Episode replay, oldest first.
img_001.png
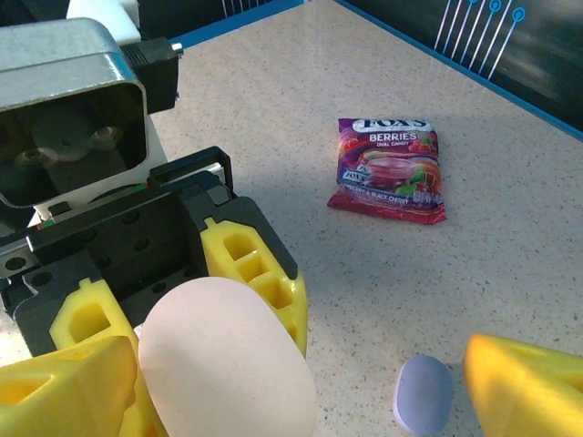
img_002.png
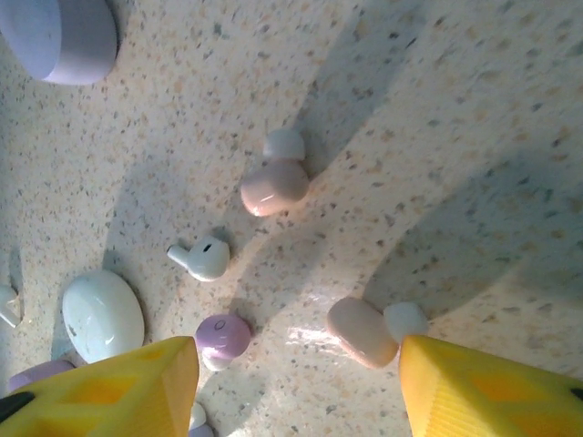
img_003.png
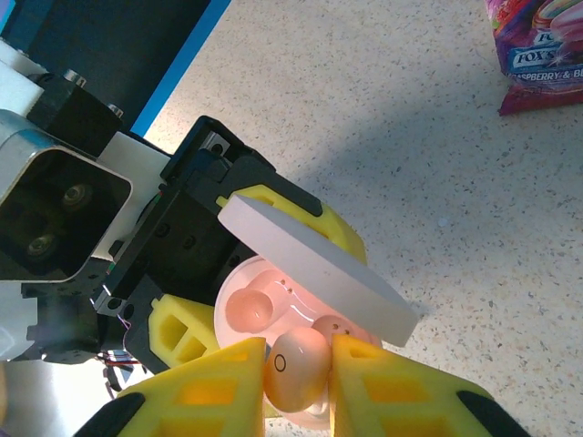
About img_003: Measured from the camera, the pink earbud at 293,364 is 8.4 cm away.
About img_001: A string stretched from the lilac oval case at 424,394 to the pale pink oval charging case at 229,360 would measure 23.4 cm.
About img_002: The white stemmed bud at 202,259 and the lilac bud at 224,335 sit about 2.8 cm from each other.
